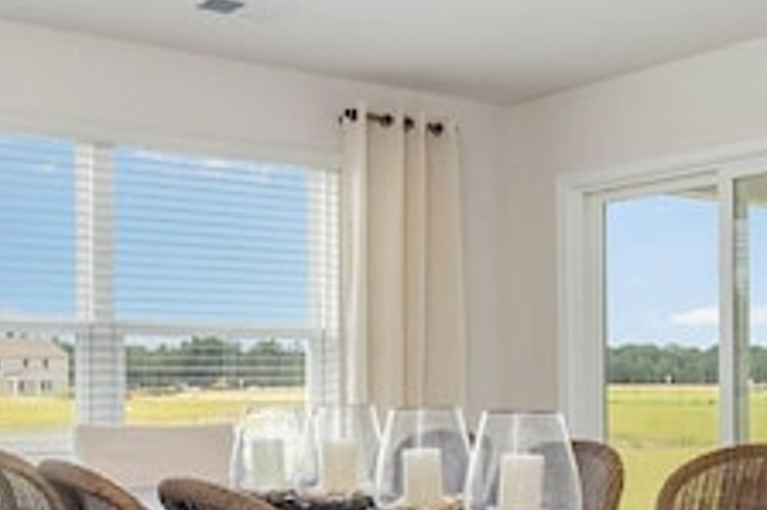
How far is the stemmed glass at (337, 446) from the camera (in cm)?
304.7
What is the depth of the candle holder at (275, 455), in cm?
315.6
